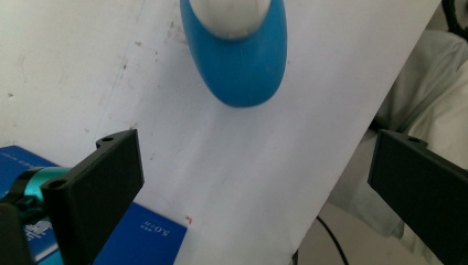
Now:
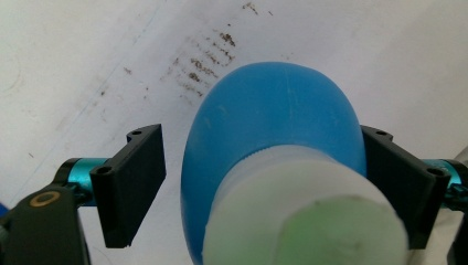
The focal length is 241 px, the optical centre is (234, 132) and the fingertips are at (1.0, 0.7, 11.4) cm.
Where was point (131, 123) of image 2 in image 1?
[152, 83]
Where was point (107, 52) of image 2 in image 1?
[120, 34]
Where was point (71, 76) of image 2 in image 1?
[98, 61]
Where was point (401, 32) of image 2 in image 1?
out of view
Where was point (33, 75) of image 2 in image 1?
[72, 68]
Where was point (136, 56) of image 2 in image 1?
[141, 30]
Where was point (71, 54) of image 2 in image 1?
[94, 44]
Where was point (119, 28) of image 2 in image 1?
[123, 12]
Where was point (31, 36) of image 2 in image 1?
[63, 40]
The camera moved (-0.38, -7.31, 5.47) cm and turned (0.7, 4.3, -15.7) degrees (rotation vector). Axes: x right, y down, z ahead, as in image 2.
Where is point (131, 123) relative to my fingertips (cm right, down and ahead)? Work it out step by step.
Match in image 1: (152, 83)
Lens distortion: small
With the camera's turn undone = (152, 83) rotated by (-0.7, -4.3, 15.7) degrees = (148, 61)
Parallax in y = 61 - 123 = -62 px
Pixels from centre = 61 - 132 = -71 px
Depth = (focal length * move down - pixels from centre * move ahead) / parallax = (241 * (-7.31) - (-71) * 5.47) / (-62) = (-1761.71 - (-388.37)) / (-62) = -1373.34 / (-62) = 22.2 cm
Right of the camera = (x - centre x) * depth / focal length = (131 - 234) * 22.2 / 241 = -9.5 cm
Down from the camera = (y - centre y) * depth / focal length = (123 - 132) * 22.2 / 241 = -0.8 cm
Offset = (right, down, depth) - fingertips = (-9.5, -0.8, 22.2) - (1.0, 0.7, 11.4) = (-10.5, -1.5, 10.8) cm
Between the fingers? no
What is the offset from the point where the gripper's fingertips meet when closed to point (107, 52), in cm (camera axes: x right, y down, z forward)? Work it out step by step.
Match in image 1: (120, 34)
Lens distortion: small
With the camera's turn undone = (120, 34) rotated by (-0.7, -4.3, 15.7) degrees = (130, 4)
Parallax in y = 4 - 52 = -48 px
Pixels from centre = 4 - 132 = -128 px
Depth = (focal length * move down - pixels from centre * move ahead) / parallax = (241 * (-7.31) - (-128) * 5.47) / (-48) = (-1761.71 - (-700.16)) / (-48) = -1061.55 / (-48) = 22.1 cm
Right of the camera = (x - centre x) * depth / focal length = (107 - 234) * 22.1 / 241 = -11.6 cm
Down from the camera = (y - centre y) * depth / focal length = (52 - 132) * 22.1 / 241 = -7.3 cm
Offset = (right, down, depth) - fingertips = (-11.6, -7.3, 22.1) - (1.0, 0.7, 11.4) = (-12.6, -8.0, 10.7) cm
Between the fingers? no
